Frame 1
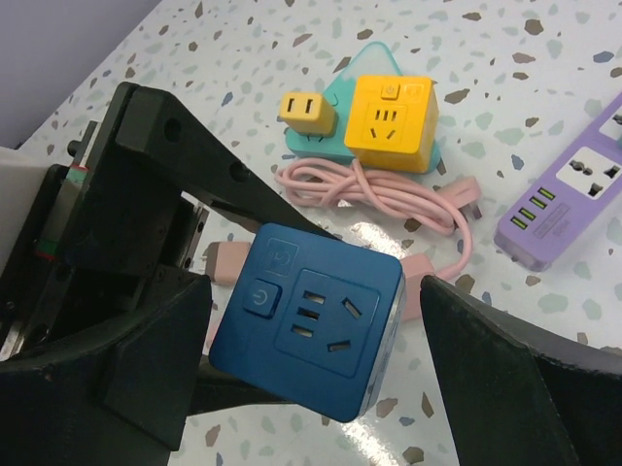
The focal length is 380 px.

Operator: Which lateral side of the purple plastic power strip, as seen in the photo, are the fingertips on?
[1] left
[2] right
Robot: 1
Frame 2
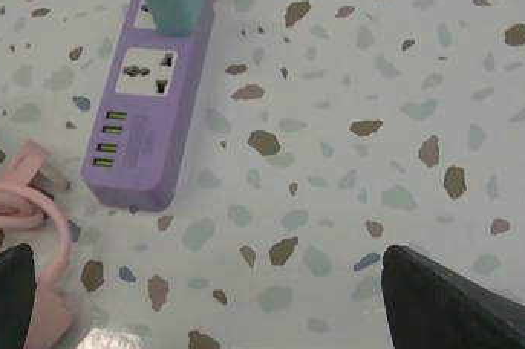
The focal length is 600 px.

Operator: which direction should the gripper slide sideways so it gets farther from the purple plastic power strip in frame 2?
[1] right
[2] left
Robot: 1
